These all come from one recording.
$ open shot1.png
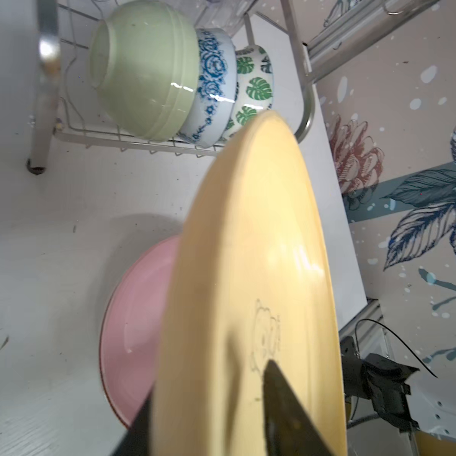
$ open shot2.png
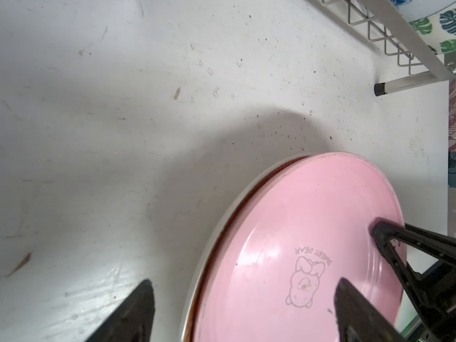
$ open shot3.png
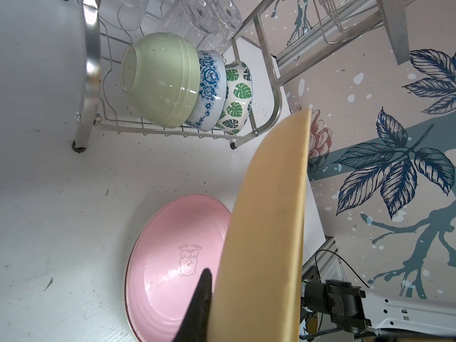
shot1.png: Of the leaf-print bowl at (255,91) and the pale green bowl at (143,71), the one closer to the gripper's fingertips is the pale green bowl.
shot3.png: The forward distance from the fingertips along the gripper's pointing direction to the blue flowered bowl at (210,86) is 21.7cm.
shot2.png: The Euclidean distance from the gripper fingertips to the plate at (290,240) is 9.3cm.
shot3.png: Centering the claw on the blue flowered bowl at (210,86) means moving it 1.7cm left and 6.2cm up.
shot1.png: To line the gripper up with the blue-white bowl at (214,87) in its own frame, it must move 8.6cm up.
